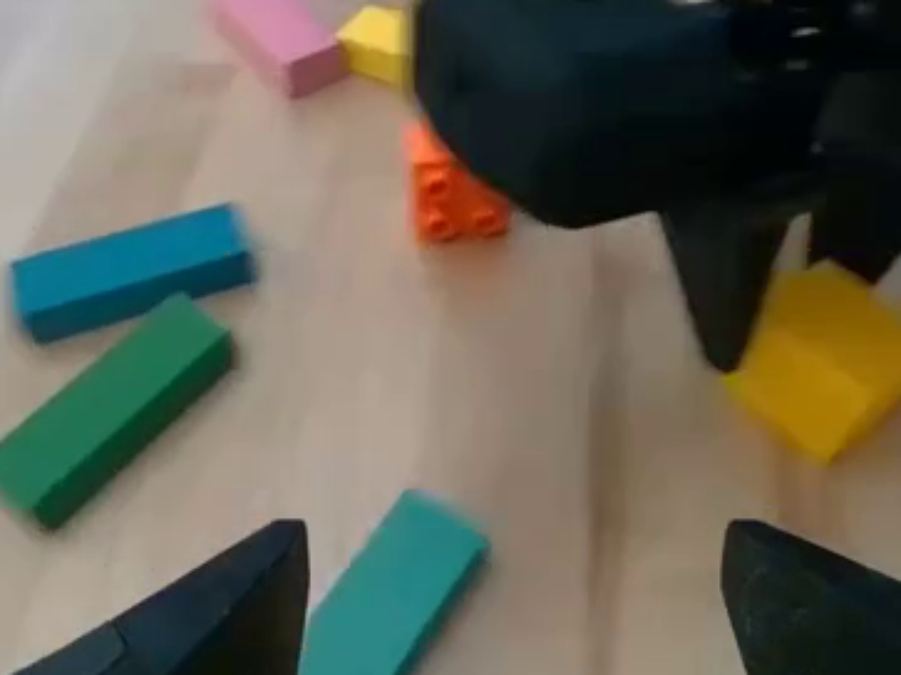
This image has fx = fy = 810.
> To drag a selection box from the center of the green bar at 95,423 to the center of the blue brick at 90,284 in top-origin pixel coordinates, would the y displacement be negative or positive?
Negative.
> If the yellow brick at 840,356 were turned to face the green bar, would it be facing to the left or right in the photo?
Left.
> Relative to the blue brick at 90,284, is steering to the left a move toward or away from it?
Toward.
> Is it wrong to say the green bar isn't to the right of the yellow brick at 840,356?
No.
